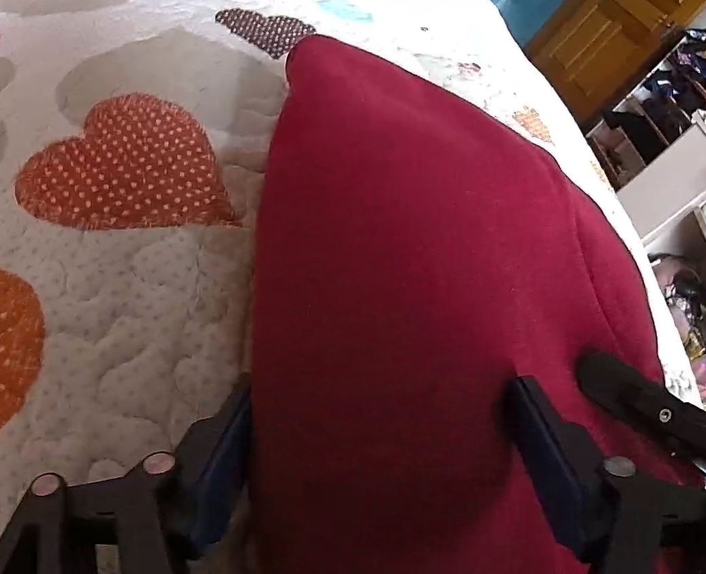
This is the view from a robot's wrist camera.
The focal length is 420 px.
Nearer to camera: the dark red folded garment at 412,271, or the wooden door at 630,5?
The dark red folded garment
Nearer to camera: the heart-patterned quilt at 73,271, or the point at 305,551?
The point at 305,551
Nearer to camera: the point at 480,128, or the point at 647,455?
The point at 647,455
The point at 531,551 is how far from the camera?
About 9.7 cm
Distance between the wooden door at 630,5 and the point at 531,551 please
About 297.8 cm
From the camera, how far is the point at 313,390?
About 10.7 cm
